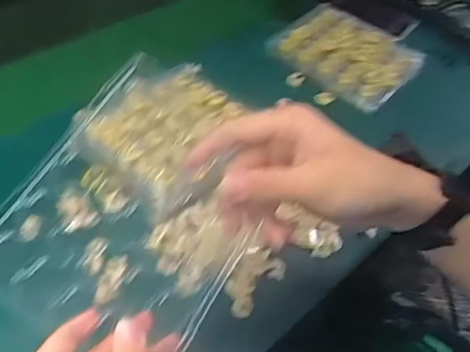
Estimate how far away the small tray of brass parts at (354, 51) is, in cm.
73.6
